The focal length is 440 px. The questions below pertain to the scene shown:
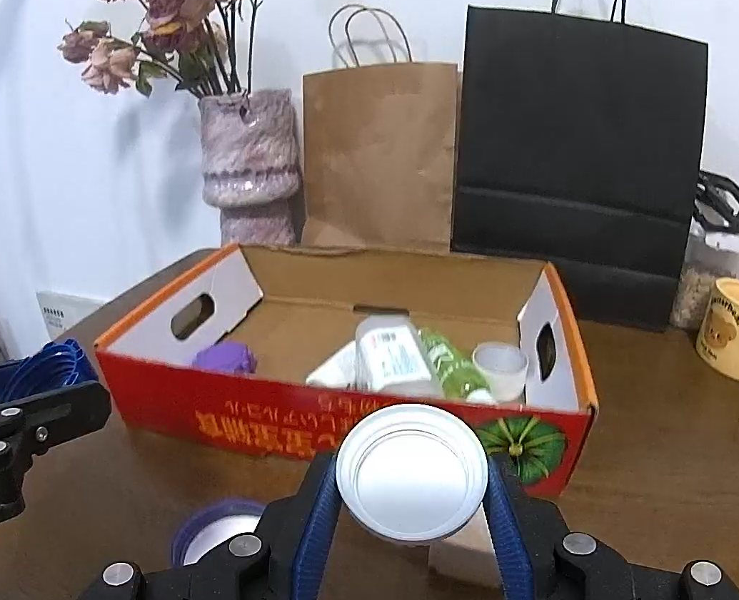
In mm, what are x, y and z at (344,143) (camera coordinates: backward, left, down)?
(-519, 33, -194)

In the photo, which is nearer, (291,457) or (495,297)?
(291,457)

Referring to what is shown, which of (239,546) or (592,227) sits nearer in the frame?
(239,546)

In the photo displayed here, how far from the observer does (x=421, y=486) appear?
0.10 metres

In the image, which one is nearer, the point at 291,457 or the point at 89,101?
the point at 291,457

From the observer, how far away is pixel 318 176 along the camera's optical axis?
0.55m

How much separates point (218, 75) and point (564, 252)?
1.543 ft

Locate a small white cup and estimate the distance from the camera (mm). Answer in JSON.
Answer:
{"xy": [501, 367], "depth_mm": 323}

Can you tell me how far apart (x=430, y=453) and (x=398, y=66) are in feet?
1.54

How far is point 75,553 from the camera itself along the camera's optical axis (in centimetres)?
18.8

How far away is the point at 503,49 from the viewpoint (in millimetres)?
370

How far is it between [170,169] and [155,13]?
36.6cm

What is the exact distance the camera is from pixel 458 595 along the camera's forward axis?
6.91 inches

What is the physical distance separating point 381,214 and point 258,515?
382 millimetres

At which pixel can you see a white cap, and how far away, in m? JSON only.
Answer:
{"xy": [410, 481], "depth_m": 0.106}

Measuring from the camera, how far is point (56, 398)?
11.8 centimetres

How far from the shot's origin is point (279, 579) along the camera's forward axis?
0.06m

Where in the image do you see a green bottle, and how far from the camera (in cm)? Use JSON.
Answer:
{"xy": [455, 363], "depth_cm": 30.7}

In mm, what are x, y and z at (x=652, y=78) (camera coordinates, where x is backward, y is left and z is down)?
(-321, -263, -225)

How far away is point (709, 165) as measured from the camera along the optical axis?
1.344 feet
